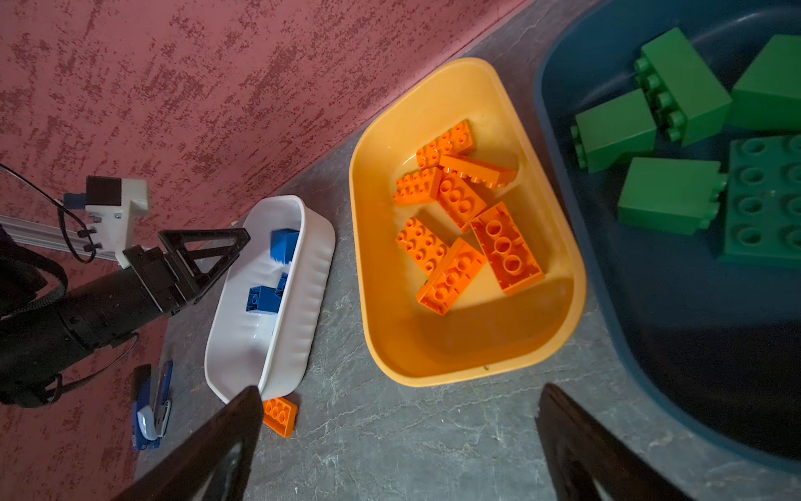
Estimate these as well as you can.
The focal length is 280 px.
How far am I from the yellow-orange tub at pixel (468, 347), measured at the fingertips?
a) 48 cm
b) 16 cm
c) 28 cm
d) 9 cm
b
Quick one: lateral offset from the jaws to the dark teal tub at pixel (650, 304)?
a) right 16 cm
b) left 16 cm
a
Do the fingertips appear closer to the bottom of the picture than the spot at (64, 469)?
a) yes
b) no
b
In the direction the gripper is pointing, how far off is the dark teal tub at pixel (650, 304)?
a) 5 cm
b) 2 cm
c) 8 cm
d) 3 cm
c
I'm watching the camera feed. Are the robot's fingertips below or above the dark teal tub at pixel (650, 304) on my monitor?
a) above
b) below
b
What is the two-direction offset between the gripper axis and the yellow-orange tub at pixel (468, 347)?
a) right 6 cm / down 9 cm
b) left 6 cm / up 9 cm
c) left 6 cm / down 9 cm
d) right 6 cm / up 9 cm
a
